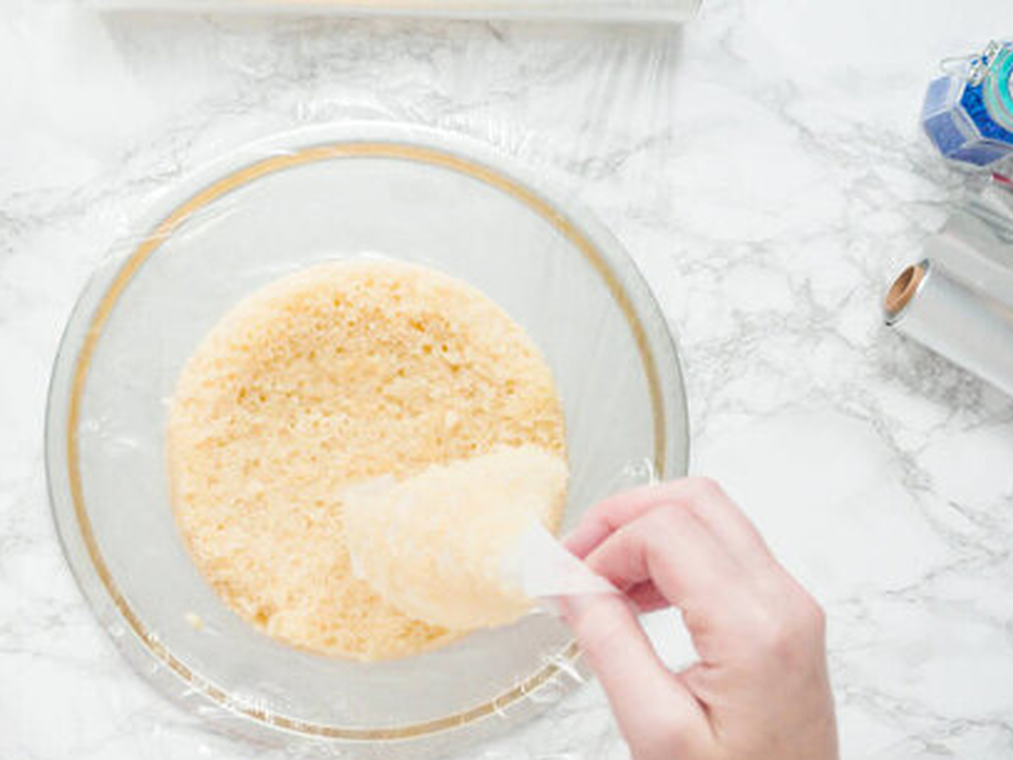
The z-distance from the camera to the golden brown cake crust is 64.7 cm.
distance from the golden brown cake crust near (341, 430) to the bowl rim near (130, 264) is roughly 10.8 cm
The distance from the spot at (31, 373) to the spot at (763, 356) is 30.3 cm.
Looking through the camera, the bowl rim near (130, 264) is about 67.9 cm away.
